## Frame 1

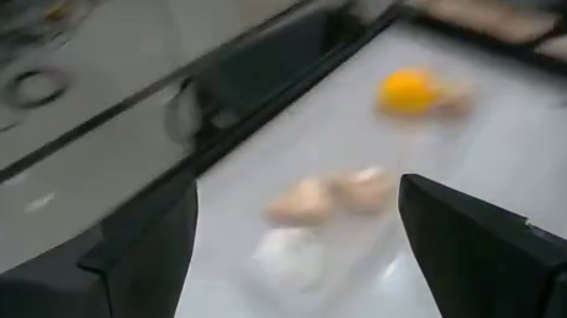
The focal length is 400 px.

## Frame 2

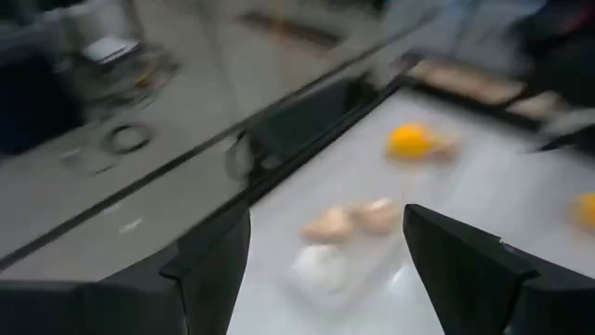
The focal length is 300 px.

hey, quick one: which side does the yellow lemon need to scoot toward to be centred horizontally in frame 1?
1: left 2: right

1: left

